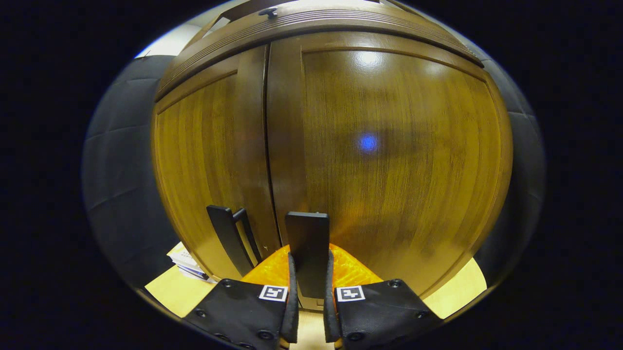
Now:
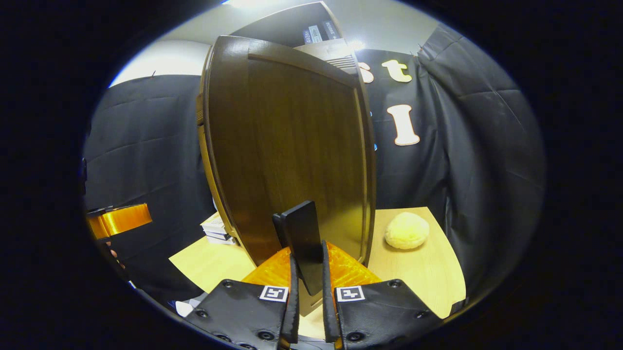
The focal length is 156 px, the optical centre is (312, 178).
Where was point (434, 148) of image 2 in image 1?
hidden
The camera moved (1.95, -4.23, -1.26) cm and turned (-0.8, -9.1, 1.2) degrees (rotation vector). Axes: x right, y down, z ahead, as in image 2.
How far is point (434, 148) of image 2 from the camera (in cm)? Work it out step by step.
Same point in image 1: hidden, so can't triangulate
Depth by eye ~ 75.4 cm
